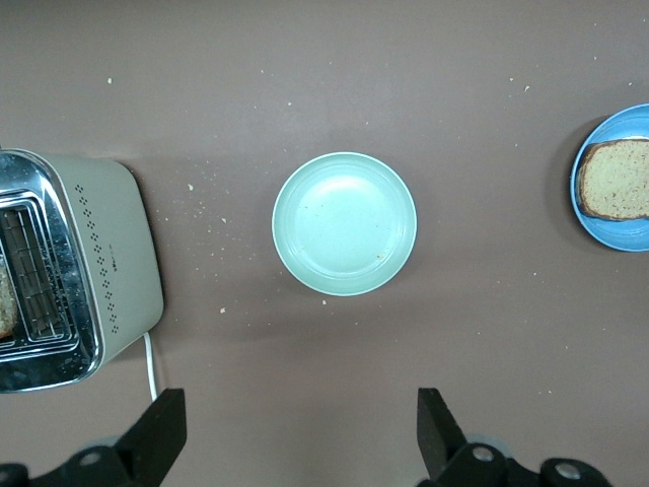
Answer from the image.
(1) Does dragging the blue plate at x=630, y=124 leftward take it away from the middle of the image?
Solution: no
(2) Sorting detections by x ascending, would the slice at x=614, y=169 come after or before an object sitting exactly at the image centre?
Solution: after
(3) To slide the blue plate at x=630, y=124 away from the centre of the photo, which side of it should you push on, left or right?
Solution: left
